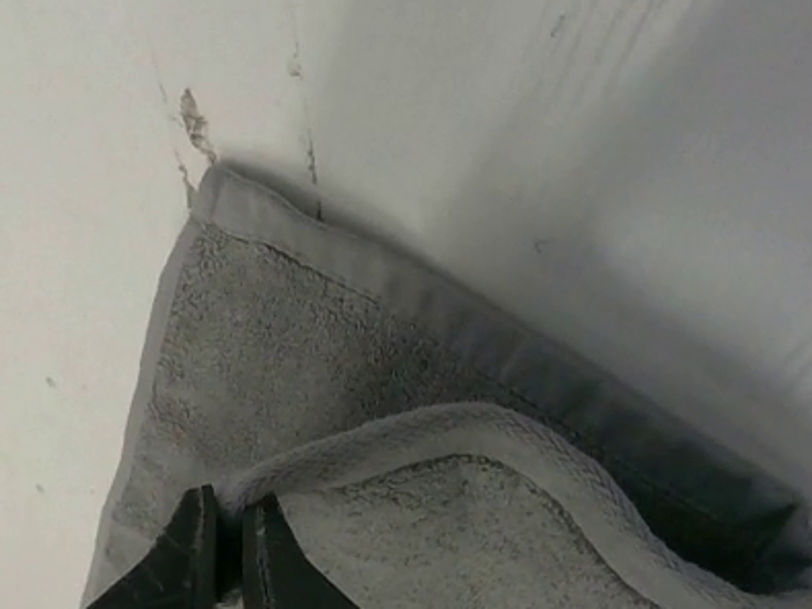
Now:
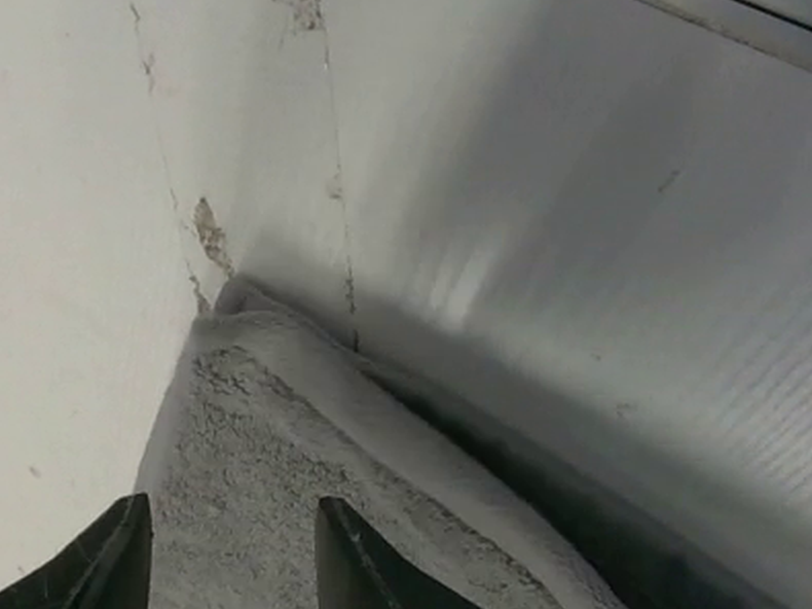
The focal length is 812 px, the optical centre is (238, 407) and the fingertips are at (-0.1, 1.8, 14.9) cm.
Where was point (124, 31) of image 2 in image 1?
out of view
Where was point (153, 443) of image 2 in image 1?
[151, 331]
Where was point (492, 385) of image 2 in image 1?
[430, 241]
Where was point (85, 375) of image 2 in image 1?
[92, 275]
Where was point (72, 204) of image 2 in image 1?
[79, 110]
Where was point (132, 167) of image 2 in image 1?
[128, 68]
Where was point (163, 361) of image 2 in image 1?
[157, 251]
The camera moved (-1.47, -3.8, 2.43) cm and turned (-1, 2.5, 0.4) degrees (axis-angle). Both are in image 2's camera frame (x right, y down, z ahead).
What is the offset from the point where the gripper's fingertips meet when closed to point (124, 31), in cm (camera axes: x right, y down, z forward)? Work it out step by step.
Match in image 1: out of view, so can't triangulate
Estimated depth: about 16.6 cm
Right of the camera = (x - centre x) * depth / focal length = (124 - 238) * 16.6 / 812 = -2.3 cm
Down from the camera = (y - centre y) * depth / focal length = (31 - 407) * 16.6 / 812 = -7.7 cm
Offset = (right, down, depth) - fingertips = (-2.3, -7.7, 16.6) - (-0.1, 1.8, 14.9) = (-2.2, -9.5, 1.7) cm
Would closing now pinch that exact spot? no
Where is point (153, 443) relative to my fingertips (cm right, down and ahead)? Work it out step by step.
Match in image 1: (151, 331)
Lens distortion: small
Corrected for the turn = (151, 331) rotated by (1, -2.5, -0.4) degrees = (114, 317)
Parallax in y = 317 - 443 = -126 px
Pixels from centre = 317 - 407 = -90 px
Depth = (focal length * move down - pixels from centre * move ahead) / parallax = (812 * (-3.8) - (-90) * 2.43) / (-126) = (-3085.6 - (-218.7)) / (-126) = -2866.9 / (-126) = 22.8 cm
Right of the camera = (x - centre x) * depth / focal length = (153 - 238) * 22.8 / 812 = -2.4 cm
Down from the camera = (y - centre y) * depth / focal length = (443 - 407) * 22.8 / 812 = 1.0 cm
Offset = (right, down, depth) - fingertips = (-2.4, 1.0, 22.8) - (-0.1, 1.8, 14.9) = (-2.3, -0.8, 7.9) cm
Would closing now pinch that exact spot? no
